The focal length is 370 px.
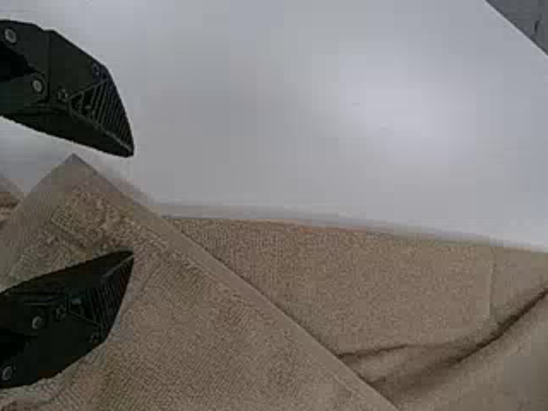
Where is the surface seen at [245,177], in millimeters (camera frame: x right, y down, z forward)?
(-18, -18, 238)

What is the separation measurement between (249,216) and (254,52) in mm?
110

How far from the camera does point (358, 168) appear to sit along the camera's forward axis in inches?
10.87

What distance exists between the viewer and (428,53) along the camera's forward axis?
31.5cm

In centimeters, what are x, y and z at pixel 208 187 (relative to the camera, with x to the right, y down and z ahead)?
(-4.1, -1.1, 22.7)

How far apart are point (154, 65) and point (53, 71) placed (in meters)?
0.100

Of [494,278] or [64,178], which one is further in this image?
[494,278]

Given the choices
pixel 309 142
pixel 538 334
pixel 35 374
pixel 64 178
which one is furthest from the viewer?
pixel 538 334

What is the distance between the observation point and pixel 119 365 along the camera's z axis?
196mm

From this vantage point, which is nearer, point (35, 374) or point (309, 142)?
point (35, 374)

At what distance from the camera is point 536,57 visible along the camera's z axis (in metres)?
0.379

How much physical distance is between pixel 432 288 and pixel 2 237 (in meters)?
0.287

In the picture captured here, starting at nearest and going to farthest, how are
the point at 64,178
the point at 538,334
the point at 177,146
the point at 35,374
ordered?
the point at 35,374 → the point at 64,178 → the point at 177,146 → the point at 538,334

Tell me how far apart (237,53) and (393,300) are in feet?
0.682

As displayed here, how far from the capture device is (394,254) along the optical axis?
0.929 ft

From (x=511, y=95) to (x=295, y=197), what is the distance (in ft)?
0.845

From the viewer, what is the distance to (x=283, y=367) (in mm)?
233

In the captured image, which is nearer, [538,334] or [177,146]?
[177,146]

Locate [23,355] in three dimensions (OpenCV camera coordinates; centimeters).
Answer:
(-7.9, 4.7, 11.4)

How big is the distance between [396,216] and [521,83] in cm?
21.0

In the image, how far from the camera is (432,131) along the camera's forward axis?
310 mm

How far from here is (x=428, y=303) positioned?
0.960 feet

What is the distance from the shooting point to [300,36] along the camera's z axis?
26.3cm
